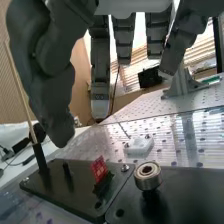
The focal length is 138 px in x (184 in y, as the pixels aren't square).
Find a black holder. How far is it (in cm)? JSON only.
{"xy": [103, 185], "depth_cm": 14.7}
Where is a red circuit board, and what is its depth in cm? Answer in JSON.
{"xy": [99, 169], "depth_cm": 15.2}
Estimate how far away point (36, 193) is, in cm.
18.9
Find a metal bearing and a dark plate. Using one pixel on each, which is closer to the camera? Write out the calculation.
Metal bearing: pixel (147, 175), depth: about 11.2 cm
Dark plate: pixel (59, 196), depth: about 15.9 cm
Depths: 11.2 < 15.9
Answer: metal bearing
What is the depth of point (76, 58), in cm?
336.6
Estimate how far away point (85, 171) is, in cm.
19.1
